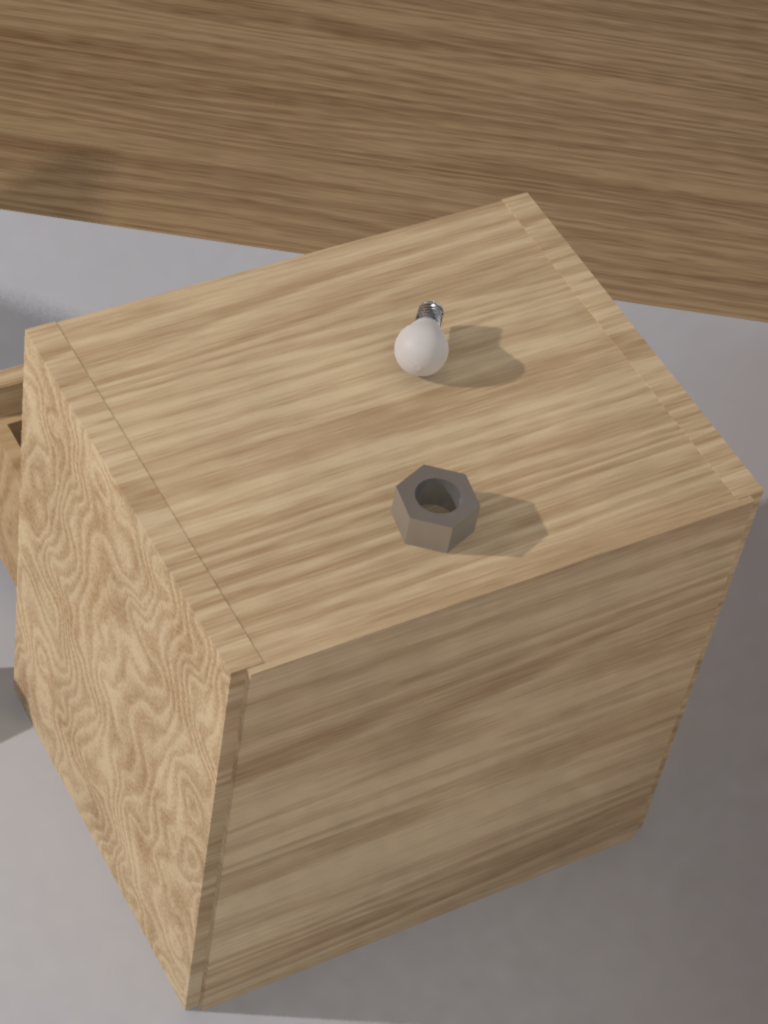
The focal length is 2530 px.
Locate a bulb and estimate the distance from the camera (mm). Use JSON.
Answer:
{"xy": [423, 342], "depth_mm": 1131}

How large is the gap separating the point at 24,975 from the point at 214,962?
0.099 metres

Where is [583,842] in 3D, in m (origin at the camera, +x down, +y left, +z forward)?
(0.169, -0.102, 1.297)

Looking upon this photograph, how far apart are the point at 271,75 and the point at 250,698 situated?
195.0cm

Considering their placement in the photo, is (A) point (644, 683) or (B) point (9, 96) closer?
(A) point (644, 683)

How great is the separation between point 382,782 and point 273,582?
13.5 cm

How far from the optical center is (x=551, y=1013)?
1.247 m

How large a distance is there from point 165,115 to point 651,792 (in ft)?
5.511

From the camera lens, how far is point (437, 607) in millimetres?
1061

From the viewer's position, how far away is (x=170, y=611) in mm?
1069

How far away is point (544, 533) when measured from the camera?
3.595ft

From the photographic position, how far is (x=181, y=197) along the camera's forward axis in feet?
8.998

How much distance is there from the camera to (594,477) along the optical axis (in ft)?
3.680

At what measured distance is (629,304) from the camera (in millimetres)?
1593

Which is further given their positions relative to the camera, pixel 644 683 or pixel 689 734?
pixel 689 734

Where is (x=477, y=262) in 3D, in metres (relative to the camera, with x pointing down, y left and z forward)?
(-0.119, -0.044, 1.205)

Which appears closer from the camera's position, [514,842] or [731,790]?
[514,842]

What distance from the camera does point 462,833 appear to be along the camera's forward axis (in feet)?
4.009
